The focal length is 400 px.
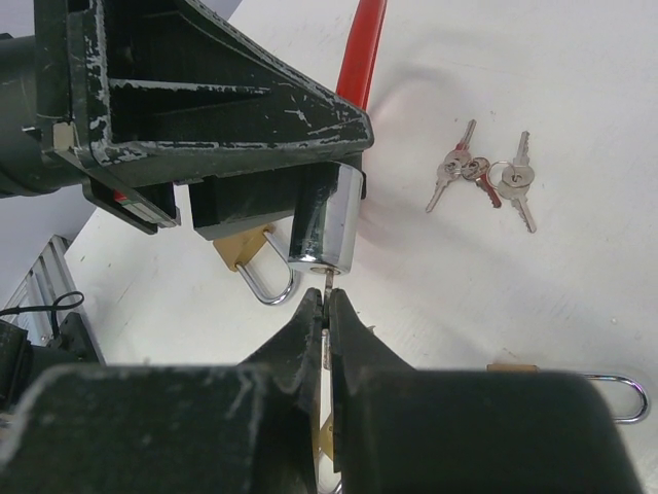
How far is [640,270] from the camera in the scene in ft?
0.701

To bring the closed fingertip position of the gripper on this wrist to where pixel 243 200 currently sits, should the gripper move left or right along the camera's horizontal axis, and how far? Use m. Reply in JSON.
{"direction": "left", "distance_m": 0.037}

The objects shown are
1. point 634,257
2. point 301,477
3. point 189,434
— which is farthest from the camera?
point 634,257

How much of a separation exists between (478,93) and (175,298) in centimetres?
34.8

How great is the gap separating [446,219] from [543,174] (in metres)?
0.068

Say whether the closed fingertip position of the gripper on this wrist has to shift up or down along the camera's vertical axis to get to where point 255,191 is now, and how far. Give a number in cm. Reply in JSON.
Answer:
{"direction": "up", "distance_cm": 4.3}

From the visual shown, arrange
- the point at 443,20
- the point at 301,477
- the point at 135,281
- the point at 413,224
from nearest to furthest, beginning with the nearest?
1. the point at 301,477
2. the point at 413,224
3. the point at 443,20
4. the point at 135,281

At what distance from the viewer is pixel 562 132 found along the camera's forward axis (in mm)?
264

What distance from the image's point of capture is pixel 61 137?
0.112 meters

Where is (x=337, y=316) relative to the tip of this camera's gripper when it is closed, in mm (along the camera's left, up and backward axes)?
(-3, -1, 38)

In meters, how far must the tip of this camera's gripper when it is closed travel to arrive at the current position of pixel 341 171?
0.047

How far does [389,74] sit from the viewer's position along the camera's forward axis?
373 millimetres

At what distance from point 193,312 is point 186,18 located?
0.314m

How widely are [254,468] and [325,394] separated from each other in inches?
1.56

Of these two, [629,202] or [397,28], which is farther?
[397,28]

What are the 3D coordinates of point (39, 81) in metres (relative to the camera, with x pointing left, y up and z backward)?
(0.089, 0.051, -0.121)

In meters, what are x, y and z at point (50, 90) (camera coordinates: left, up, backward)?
(0.085, 0.048, -0.120)

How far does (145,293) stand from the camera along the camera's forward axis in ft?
1.499

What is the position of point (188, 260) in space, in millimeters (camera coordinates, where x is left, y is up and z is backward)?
(154, -12, -435)

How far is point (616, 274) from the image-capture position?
219mm

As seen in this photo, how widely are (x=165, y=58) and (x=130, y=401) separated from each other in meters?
0.131

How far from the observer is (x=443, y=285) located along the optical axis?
0.270 meters

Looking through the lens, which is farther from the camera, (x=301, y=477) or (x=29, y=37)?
(x=29, y=37)

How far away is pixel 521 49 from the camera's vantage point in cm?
30.5

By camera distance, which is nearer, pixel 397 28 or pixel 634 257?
pixel 634 257

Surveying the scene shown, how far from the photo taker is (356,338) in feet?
0.315

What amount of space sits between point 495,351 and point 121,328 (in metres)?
0.403
